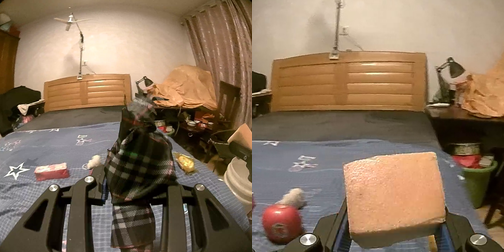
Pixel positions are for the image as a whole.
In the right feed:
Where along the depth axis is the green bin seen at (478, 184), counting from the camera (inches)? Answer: roughly 48.7 inches
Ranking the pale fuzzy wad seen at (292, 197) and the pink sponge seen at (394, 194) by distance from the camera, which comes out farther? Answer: the pale fuzzy wad
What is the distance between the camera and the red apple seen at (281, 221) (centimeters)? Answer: roughly 33.4 centimeters
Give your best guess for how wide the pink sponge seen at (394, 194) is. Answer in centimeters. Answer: roughly 4.3 centimeters
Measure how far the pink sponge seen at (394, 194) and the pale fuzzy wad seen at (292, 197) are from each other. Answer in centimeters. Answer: roughly 43.7 centimeters
